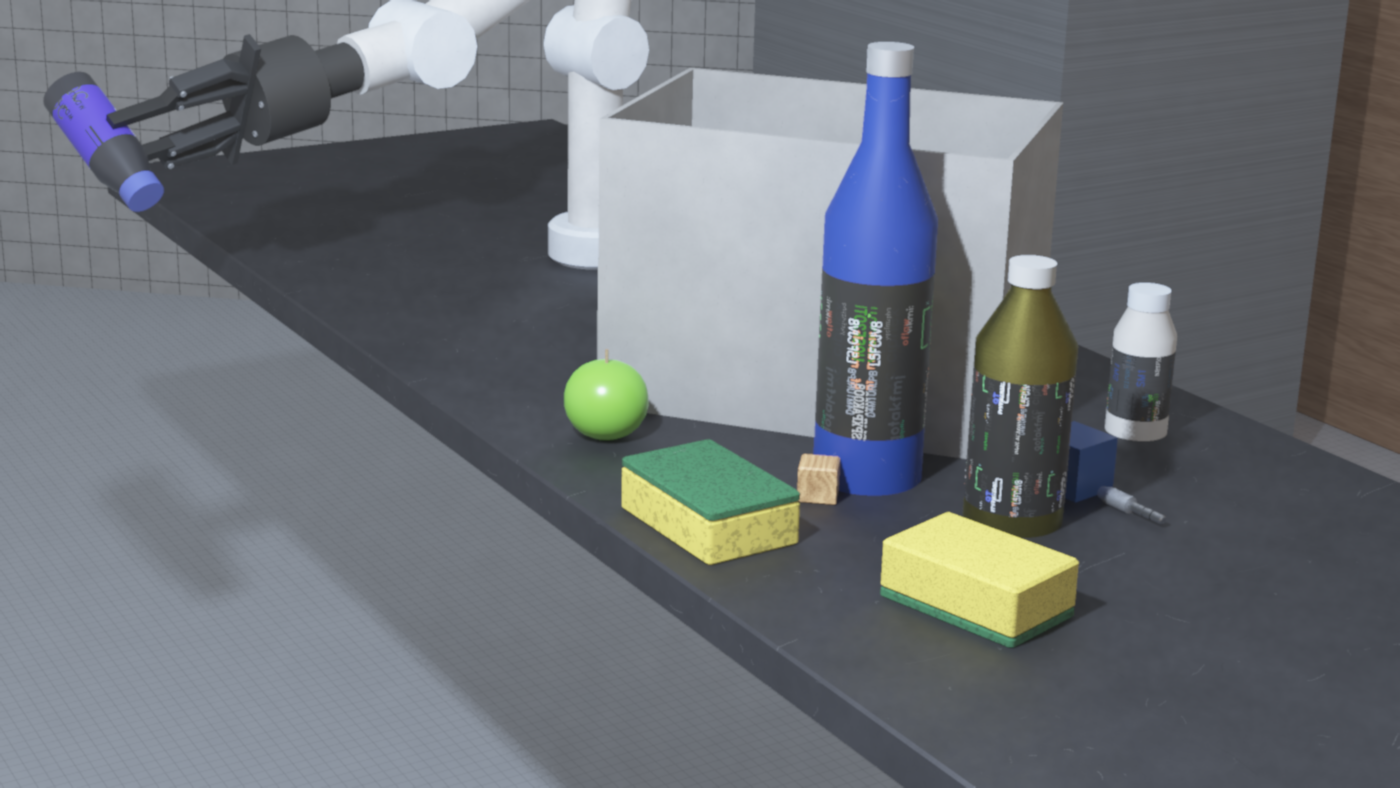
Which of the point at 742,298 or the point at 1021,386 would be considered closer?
the point at 1021,386

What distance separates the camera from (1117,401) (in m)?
1.576

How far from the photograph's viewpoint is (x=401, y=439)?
11.244 feet

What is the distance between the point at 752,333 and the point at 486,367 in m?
0.247

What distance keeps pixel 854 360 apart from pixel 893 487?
9.6 cm

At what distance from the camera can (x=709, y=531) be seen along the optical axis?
52.88 inches

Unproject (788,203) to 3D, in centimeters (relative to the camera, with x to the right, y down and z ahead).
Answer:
(6.2, -13.4, 151.6)

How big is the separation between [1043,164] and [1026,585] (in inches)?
17.29

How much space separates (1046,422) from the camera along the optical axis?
1379 millimetres

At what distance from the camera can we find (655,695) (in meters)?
2.643

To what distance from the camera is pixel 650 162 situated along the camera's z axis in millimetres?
1540

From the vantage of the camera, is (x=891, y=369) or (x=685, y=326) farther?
(x=685, y=326)

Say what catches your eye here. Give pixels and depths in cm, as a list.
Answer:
- plug (1128,504): 144.5 cm

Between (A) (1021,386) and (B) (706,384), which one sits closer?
(A) (1021,386)

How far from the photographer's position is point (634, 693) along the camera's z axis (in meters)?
2.646

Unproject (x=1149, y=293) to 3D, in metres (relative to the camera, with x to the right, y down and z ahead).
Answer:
(0.324, -0.073, 1.550)

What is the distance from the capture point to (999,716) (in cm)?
117.7

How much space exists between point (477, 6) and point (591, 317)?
27.8 centimetres
